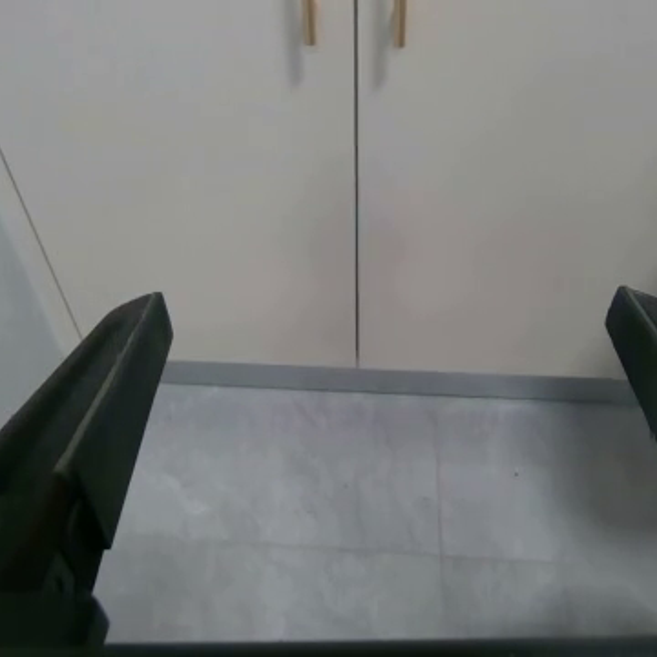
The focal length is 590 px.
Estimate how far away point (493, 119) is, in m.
0.605
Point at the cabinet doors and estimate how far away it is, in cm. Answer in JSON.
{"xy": [344, 183], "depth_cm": 67.3}
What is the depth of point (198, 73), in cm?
59.6
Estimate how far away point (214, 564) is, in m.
0.779
